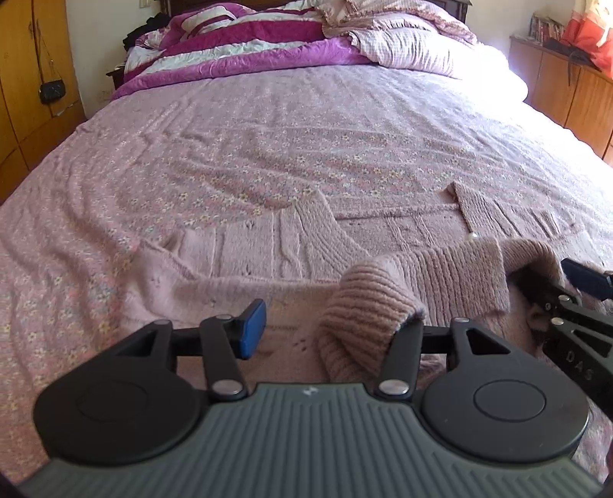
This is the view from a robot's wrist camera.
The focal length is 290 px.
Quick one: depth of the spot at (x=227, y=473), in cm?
About 3.5cm.
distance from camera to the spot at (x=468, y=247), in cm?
Roughly 16.0cm from the viewpoint.
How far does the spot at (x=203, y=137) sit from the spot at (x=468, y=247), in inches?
Best guess: 16.5in.
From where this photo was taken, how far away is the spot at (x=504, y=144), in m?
About 0.433m from the camera.
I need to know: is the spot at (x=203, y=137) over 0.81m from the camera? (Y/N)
N
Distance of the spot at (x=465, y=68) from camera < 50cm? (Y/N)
N
